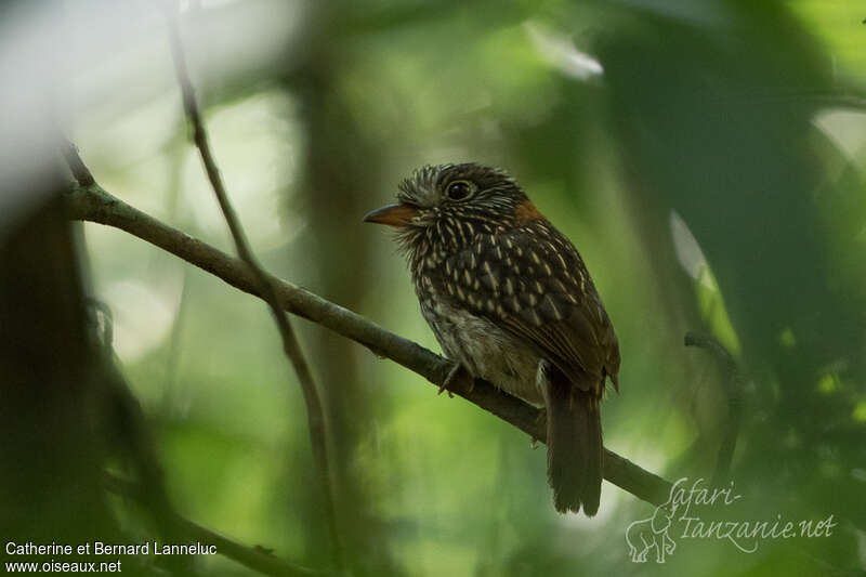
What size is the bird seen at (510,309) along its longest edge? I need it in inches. 7 inches
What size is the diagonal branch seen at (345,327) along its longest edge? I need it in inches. 9 inches
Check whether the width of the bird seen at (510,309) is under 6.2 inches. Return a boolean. true
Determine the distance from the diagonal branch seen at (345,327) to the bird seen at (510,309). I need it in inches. 4 inches
